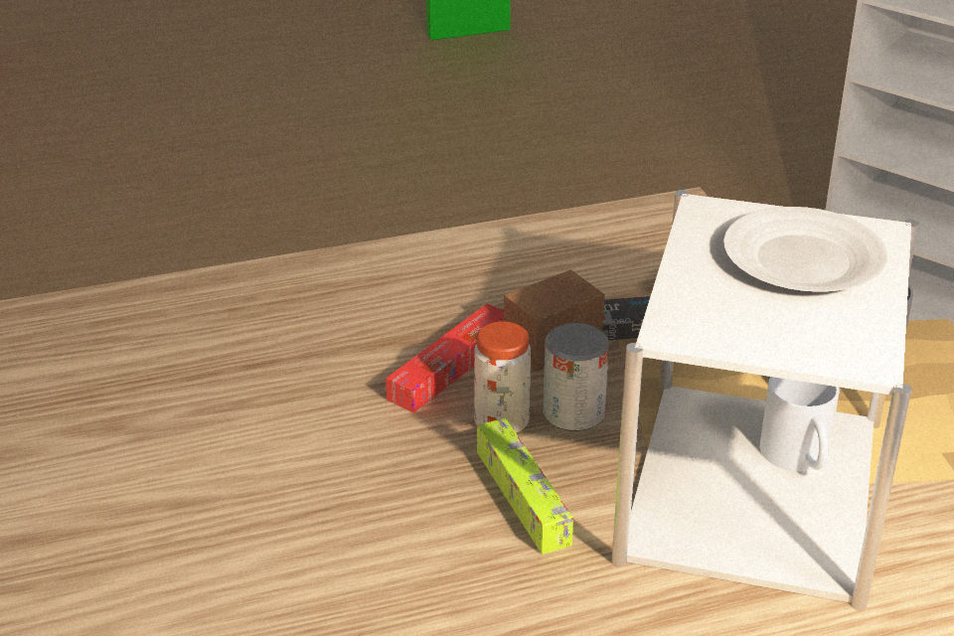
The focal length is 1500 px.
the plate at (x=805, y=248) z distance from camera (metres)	1.57
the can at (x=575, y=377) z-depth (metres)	1.72
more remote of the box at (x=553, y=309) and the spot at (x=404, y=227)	spot at (x=404, y=227)
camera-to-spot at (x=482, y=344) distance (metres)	1.70
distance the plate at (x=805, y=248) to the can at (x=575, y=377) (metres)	0.31
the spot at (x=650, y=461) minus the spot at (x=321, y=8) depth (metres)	-3.13
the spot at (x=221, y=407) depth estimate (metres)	1.81
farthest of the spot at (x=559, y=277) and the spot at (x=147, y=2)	spot at (x=147, y=2)
